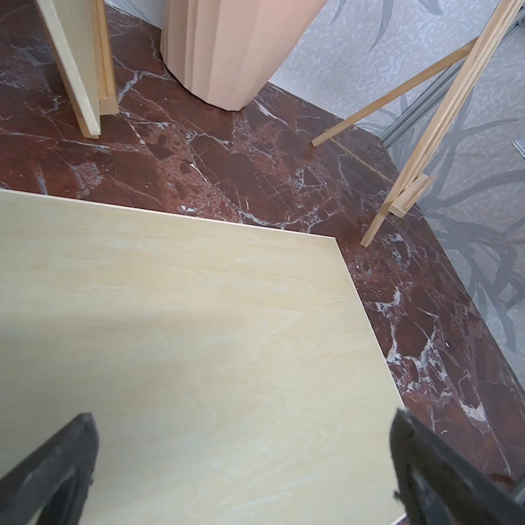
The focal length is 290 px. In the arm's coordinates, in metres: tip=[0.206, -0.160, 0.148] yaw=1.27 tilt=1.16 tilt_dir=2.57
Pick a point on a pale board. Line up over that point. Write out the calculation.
Pale board: at (17, 310)
Going straight down, the gripper lands at: (132, 455)
Offset right in the picture ≈ -0.091 m
Offset up in the picture ≈ 0.074 m
Picture right, in the arm's axes = (cos(yaw), sin(yaw)) = (cos(1.27), sin(1.27)) = (0.296, 0.955)
Picture up, in the arm's axes = (-sin(yaw), cos(yaw)) = (-0.955, 0.296)
Move = offset right × picture right + offset up × picture up = -0.091 × (0.296, 0.955) + 0.074 × (-0.955, 0.296) = (-0.098, -0.065) m
Goal = tip + move = (0.206, -0.160) + (-0.098, -0.065) = (0.108, -0.225) m
Distance to move = √((-0.098)² + (-0.065)²) = 0.118 m
Lined up already (within 0.02 m)? 0.118 ≥ 0.02, so no
